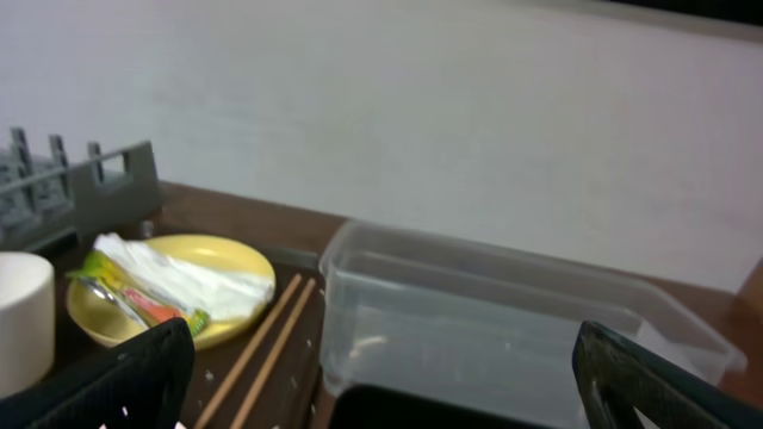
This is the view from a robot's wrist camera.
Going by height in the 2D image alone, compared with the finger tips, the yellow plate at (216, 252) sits higher.
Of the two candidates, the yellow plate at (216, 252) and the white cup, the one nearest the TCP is the white cup.
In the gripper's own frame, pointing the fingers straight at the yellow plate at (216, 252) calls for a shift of 19.7 cm left and 16.6 cm down.
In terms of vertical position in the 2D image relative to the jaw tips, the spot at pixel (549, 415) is further down.
